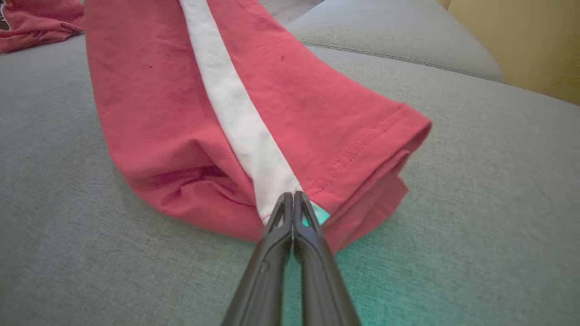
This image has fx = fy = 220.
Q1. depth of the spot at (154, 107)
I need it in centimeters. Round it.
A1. Approx. 14 centimetres.

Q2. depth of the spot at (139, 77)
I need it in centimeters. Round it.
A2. Approx. 15 centimetres.

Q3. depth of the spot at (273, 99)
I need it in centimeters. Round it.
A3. Approx. 14 centimetres.

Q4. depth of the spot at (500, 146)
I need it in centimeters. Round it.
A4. Approx. 18 centimetres.

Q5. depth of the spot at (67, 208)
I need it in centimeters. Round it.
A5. Approx. 13 centimetres.

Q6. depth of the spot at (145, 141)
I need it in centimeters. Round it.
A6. Approx. 13 centimetres.

